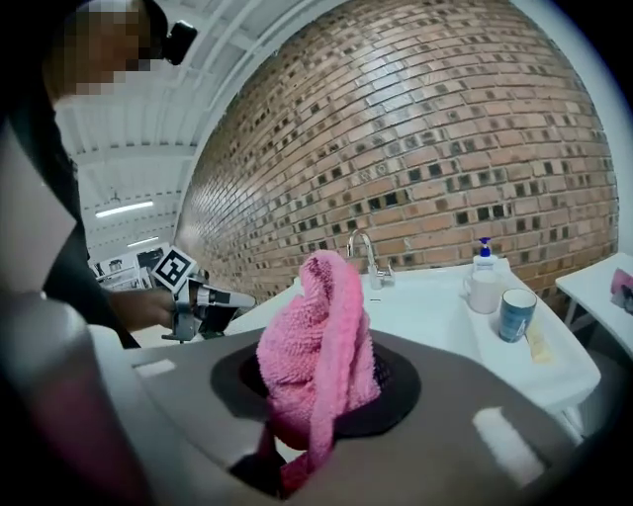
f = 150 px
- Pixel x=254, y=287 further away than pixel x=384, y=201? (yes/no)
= Yes.
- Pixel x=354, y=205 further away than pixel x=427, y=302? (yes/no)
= Yes.
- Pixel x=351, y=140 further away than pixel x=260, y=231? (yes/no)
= No.
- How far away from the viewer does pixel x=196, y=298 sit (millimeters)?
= 198
